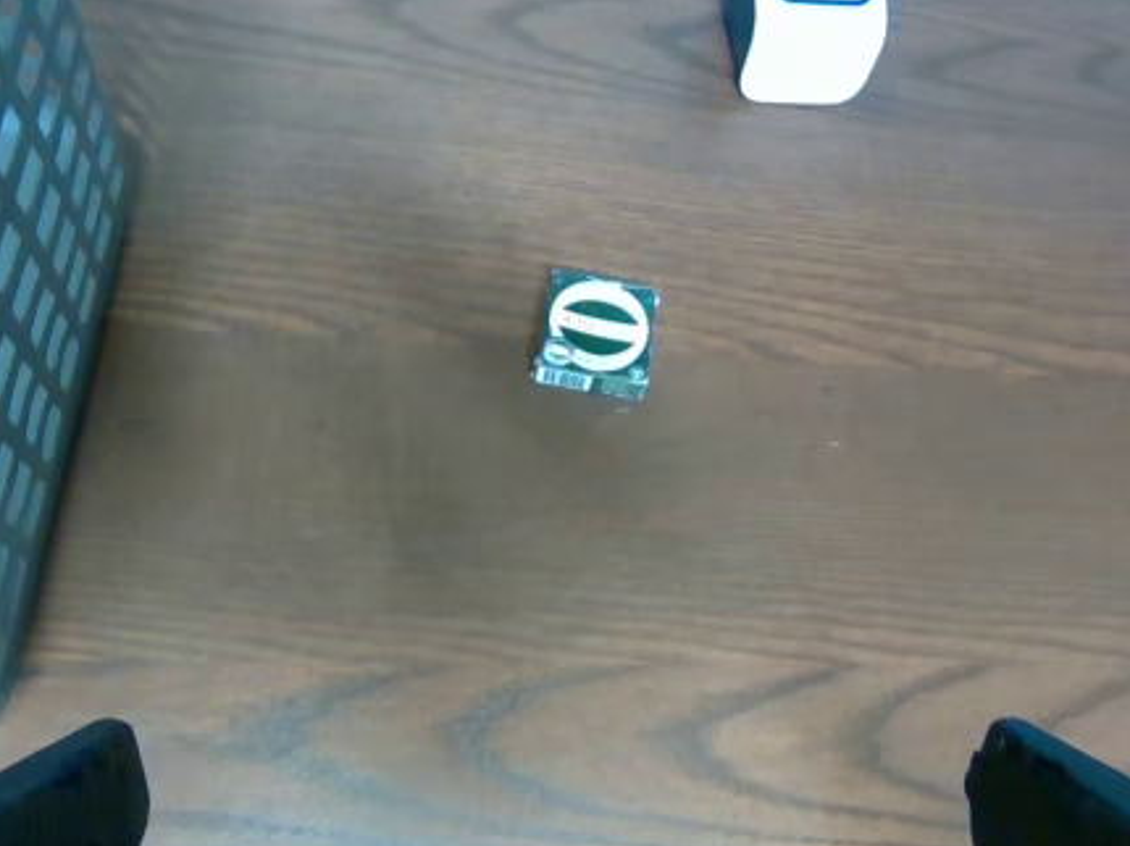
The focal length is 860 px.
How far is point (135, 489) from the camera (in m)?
0.44
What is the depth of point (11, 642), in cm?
37.9
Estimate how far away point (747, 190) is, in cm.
55.9
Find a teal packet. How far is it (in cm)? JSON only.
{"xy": [592, 361], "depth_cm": 47.5}
